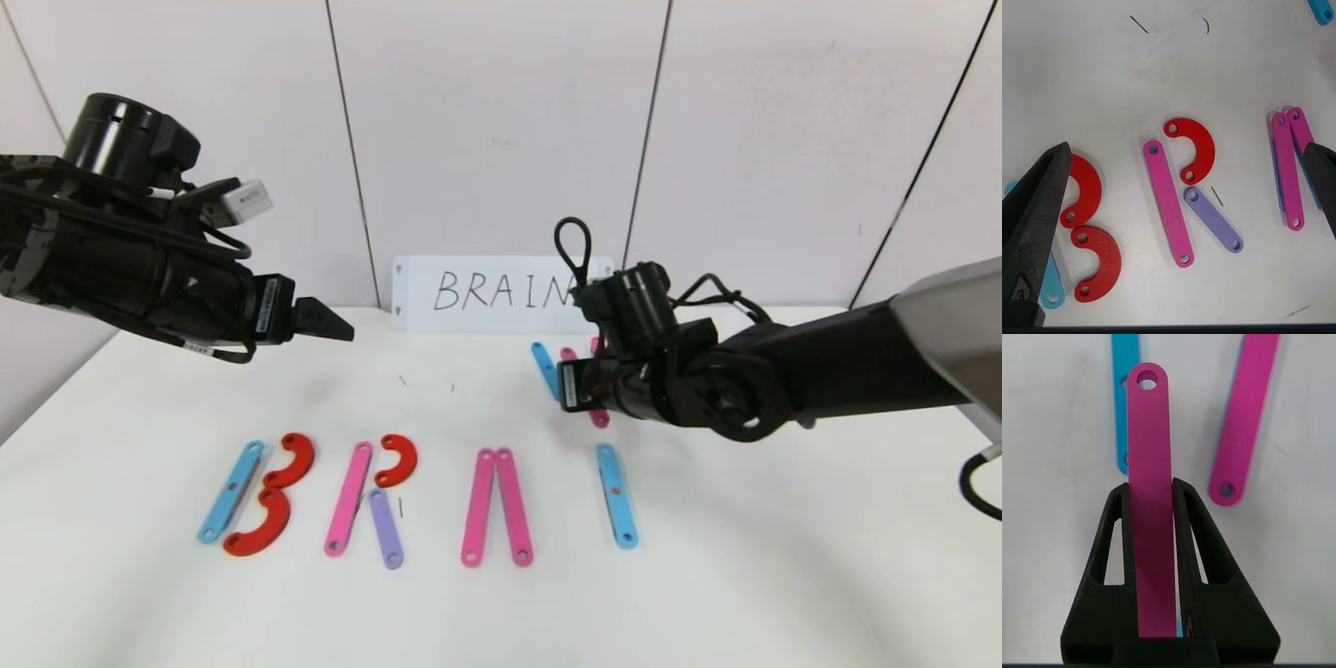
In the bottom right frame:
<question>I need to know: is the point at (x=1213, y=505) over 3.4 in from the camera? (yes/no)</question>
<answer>yes</answer>
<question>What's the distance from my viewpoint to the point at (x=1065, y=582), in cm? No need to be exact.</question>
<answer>17 cm</answer>
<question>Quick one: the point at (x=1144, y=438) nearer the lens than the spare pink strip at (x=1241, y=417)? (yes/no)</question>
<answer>yes</answer>
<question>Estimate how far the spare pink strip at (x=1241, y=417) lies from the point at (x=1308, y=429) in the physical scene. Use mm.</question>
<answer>47 mm</answer>
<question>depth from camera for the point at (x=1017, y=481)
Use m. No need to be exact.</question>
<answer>0.18 m</answer>
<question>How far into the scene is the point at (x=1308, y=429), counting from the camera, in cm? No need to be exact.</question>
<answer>20 cm</answer>
